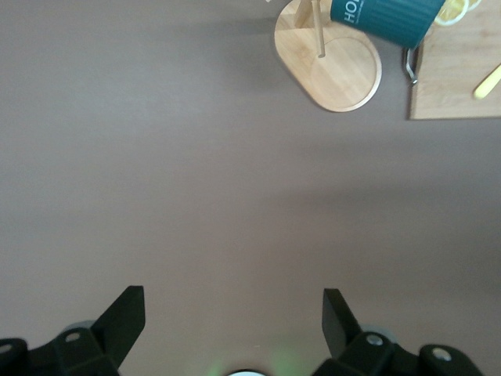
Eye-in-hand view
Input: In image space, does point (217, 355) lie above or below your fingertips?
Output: Point (217, 355) appears below the fingertips in the frame.
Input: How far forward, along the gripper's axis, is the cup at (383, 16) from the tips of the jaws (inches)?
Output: Estimated 5.7 inches.
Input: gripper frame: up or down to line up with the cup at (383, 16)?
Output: Move up.
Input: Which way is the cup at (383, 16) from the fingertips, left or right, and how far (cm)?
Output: Looks like 13.6 centimetres right.
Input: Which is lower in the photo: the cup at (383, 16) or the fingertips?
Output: The fingertips are lower in the photo.
